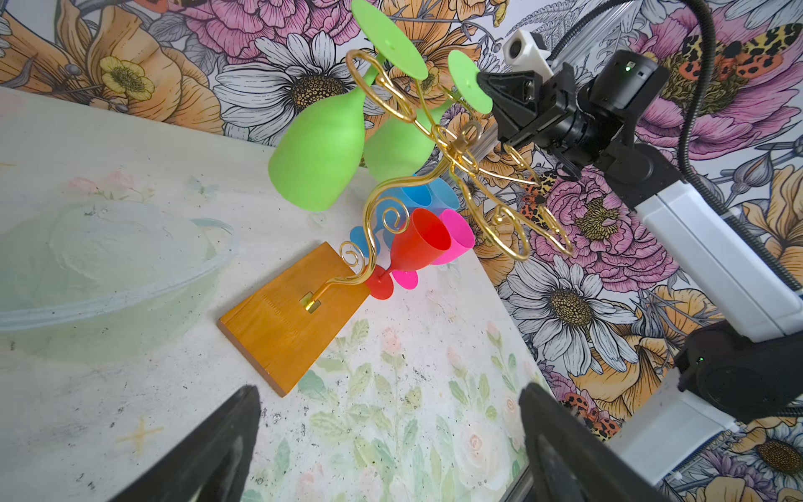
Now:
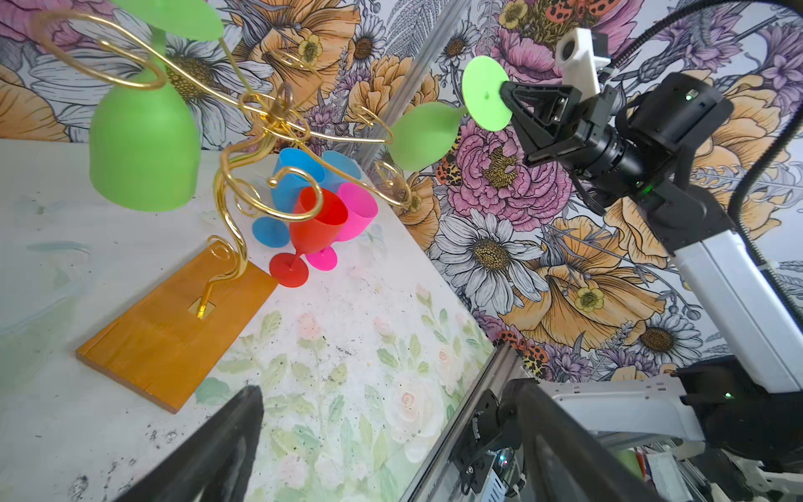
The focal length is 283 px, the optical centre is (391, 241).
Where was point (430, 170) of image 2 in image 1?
[514, 208]
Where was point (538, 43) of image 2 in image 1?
[665, 98]
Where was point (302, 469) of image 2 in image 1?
[378, 486]
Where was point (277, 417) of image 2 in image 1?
[361, 425]
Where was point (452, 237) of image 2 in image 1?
[527, 280]
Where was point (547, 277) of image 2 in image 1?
[638, 348]
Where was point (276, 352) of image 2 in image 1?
[362, 360]
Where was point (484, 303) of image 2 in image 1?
[553, 358]
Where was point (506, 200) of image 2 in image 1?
[599, 254]
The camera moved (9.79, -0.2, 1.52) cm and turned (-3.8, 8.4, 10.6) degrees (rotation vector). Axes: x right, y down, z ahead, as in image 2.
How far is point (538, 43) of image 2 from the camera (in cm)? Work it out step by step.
Same point in image 1: (665, 98)
Lens distortion: small, but non-square pixels can throw off triangulation
Depth ~ 66.6 cm
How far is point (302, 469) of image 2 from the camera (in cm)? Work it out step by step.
Same point in image 1: (378, 486)
Lens distortion: small, but non-square pixels can throw off triangulation
Depth ~ 36.9 cm
